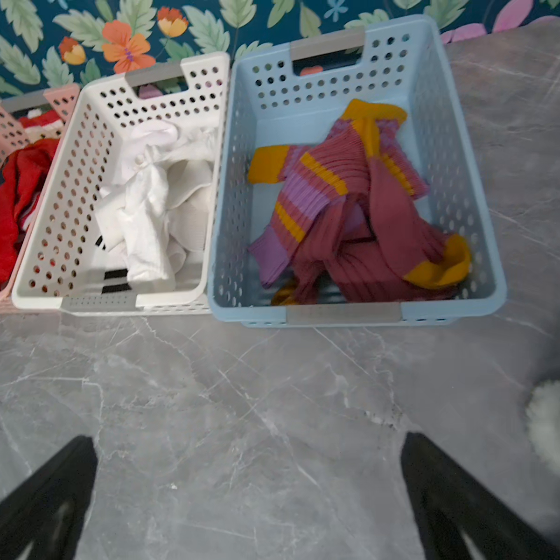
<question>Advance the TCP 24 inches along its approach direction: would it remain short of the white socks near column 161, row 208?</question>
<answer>no</answer>
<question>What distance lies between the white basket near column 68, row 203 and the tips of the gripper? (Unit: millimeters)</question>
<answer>386 millimeters</answer>
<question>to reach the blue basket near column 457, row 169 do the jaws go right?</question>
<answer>yes</answer>
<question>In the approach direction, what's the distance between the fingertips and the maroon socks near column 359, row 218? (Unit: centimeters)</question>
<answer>24.6 centimeters</answer>
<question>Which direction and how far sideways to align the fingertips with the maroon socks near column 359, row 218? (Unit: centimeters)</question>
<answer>right 11.8 centimeters</answer>
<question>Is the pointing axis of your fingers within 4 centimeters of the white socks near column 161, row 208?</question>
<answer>no</answer>
